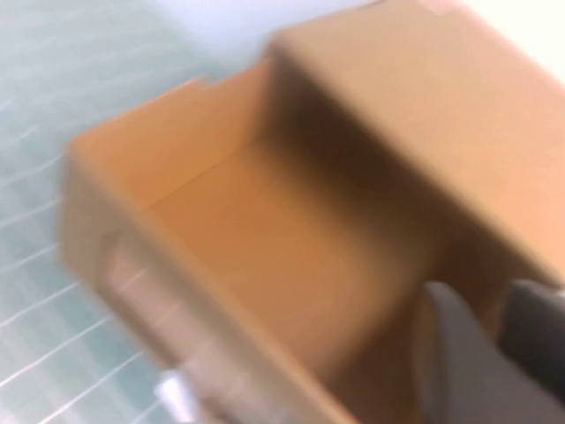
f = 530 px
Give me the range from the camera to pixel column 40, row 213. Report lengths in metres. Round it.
Estimated at 0.50 metres.
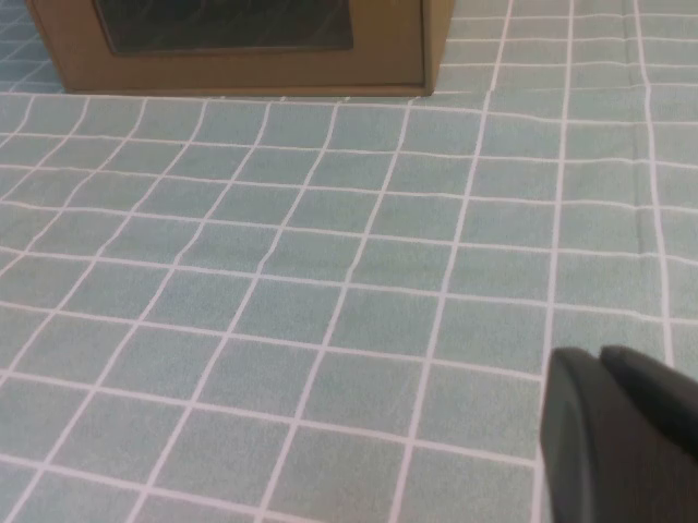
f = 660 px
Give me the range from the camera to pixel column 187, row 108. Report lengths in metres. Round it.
Estimated at 0.48 metres.
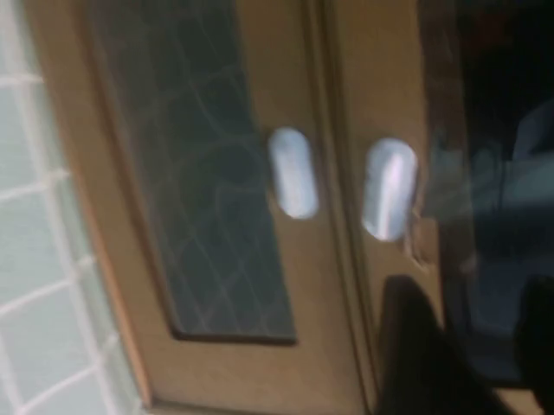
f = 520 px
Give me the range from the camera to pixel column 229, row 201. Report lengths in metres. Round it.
Estimated at 0.24 metres.
